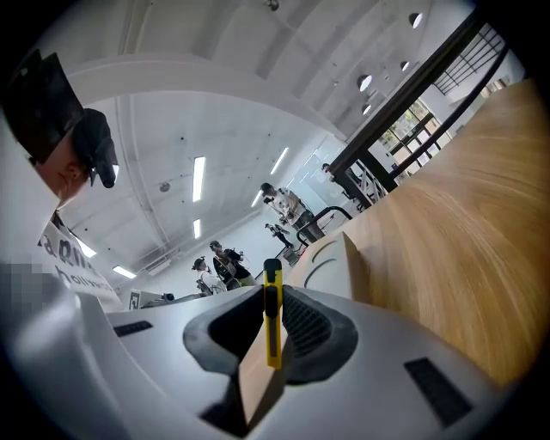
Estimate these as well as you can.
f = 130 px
Work out how far the grey box at 348,259 is from the camera's viewpoint. -> I'd say 20 cm.
Work out how far the slim yellow utility knife at 272,315 is from the camera's viewpoint. -> I'd say 10 cm.
Work out how far the spot at 246,175 is from the camera's viewpoint. -> I'd say 481 cm.
Work out how far the spot at 379,119 is from the camera's viewpoint. -> I'd say 37 cm.
Work out how far the spot at 353,118 is from the camera's viewpoint. -> I'd say 418 cm.
Work out how far the spot at 225,229 is from the camera's viewpoint. -> I'd say 547 cm.
